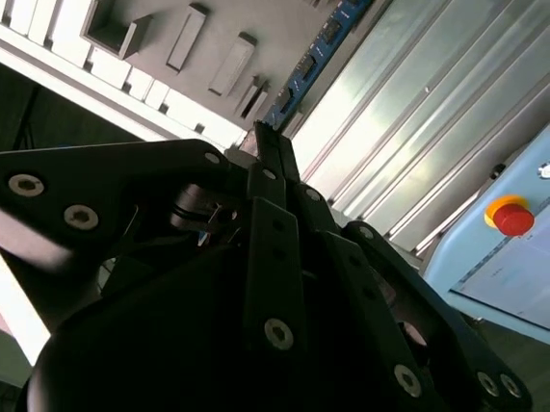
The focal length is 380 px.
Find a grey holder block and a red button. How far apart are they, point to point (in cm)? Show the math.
Grey holder block: at (120, 40), depth ≈ 32.3 cm
Red button: at (514, 219), depth ≈ 33.0 cm
Gap in the image plane ≈ 37.5 cm
Depth gap = 33.0 - 32.3 = 0.7 cm
Total distance = √(gap in the image plane² + depth gap²) = √(37.5² + 0.7²) = 37.5 cm
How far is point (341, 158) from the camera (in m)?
0.380
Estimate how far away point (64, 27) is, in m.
0.341
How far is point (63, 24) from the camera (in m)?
0.339
